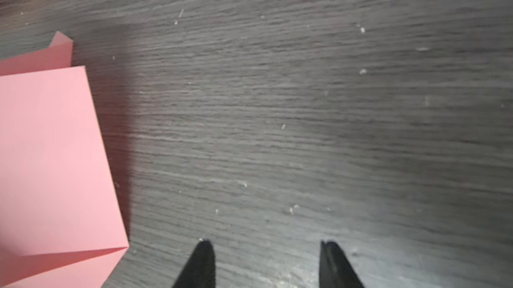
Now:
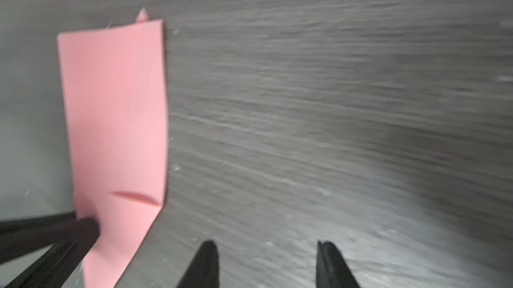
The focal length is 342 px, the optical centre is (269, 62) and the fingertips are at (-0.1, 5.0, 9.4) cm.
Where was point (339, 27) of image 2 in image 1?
[248, 42]
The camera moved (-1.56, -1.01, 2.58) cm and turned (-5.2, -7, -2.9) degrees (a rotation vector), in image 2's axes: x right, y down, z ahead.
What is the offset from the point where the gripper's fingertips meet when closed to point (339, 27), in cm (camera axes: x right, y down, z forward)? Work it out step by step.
Same point in image 1: (248, 42)
Lens distortion: small
With the camera's turn undone = (248, 42) rotated by (5.2, 7, 2.9) degrees = (292, 11)
Disparity in x = 292 - 339 = -47 px
Pixels from centre = 292 - 269 = 23 px
Depth = (focal length * move right - pixels from centre * move ahead) / disparity = (342 * (-1.56) - 23 * 2.58) / (-47) = (-533.52 - 59.34) / (-47) = -592.86 / (-47) = 12.6 cm
Right of the camera = (x - centre x) * depth / focal length = (339 - 269) * 12.6 / 342 = 2.6 cm
Down from the camera = (y - centre y) * depth / focal length = (27 - 62) * 12.6 / 342 = -1.3 cm
From the fingertips = (right, down, depth) - fingertips = (2.6, -1.3, 12.6) - (-0.1, 5.0, 9.4) = (2.7, -6.3, 3.2) cm
Between the fingers? no
